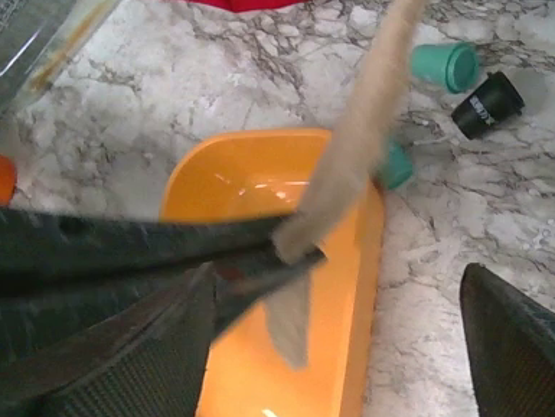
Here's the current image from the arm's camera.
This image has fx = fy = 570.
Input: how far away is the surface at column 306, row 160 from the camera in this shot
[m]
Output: About 0.410 m.
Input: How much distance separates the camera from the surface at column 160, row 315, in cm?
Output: About 11.0 cm.
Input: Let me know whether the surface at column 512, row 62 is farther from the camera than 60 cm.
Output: No.
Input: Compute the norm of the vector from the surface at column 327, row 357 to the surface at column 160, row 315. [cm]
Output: About 29.9 cm.
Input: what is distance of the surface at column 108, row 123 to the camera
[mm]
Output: About 592 mm.
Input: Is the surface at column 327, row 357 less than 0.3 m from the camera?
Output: No.
